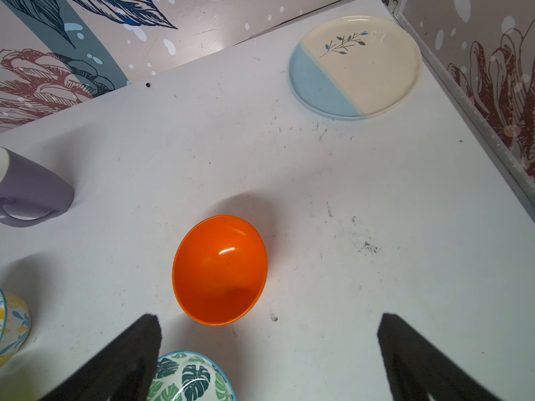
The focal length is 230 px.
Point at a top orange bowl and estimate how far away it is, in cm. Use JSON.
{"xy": [220, 266], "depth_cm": 29.9}
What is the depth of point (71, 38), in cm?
41.2
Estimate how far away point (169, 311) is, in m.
0.303
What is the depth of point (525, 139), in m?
0.319
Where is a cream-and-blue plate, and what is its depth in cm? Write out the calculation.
Pixel: (353, 69)
Endpoints: (292, 87), (417, 47)
Size in pixels = √((417 − 292)² + (87 − 47)²) = 131 px
Actual size ≈ 21.2 cm
Distance from the camera = focal length × actual size / size in pixels = 230 × 21.2 / 131 = 37.2 cm
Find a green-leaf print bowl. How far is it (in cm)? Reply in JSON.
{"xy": [189, 378], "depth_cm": 26.1}
